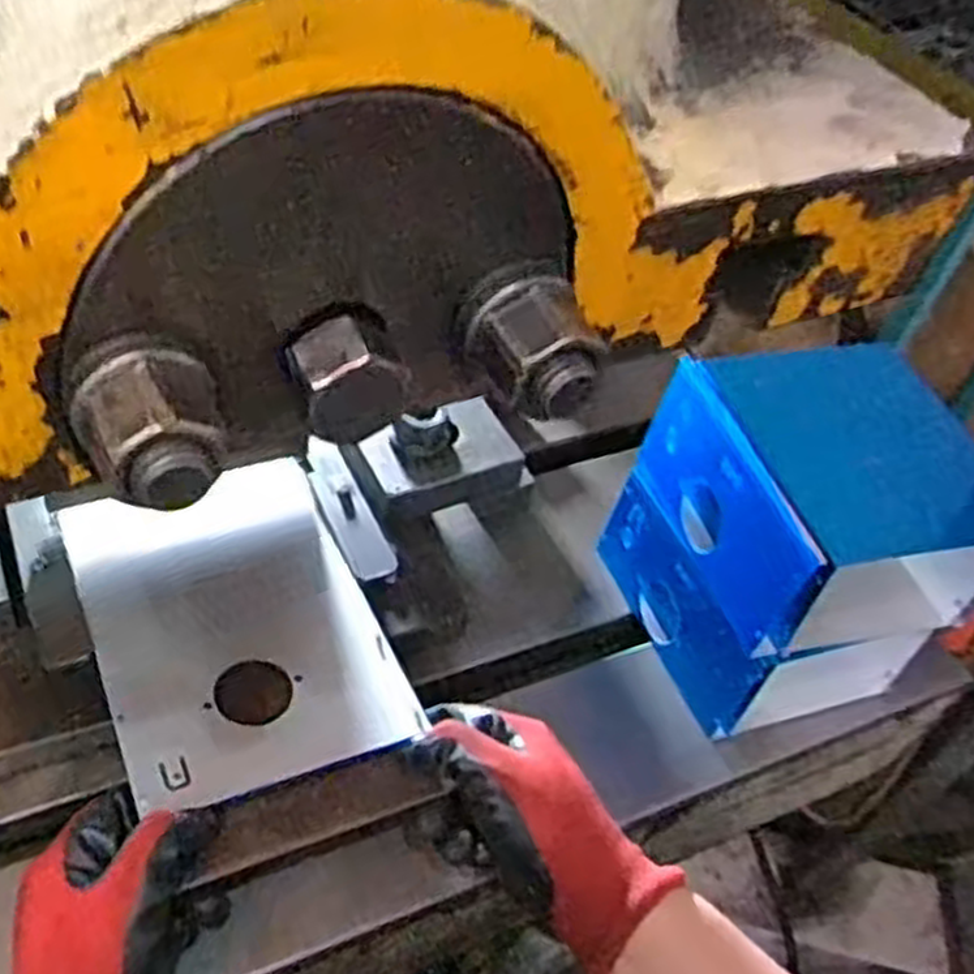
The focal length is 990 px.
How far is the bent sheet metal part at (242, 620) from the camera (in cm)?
54.8
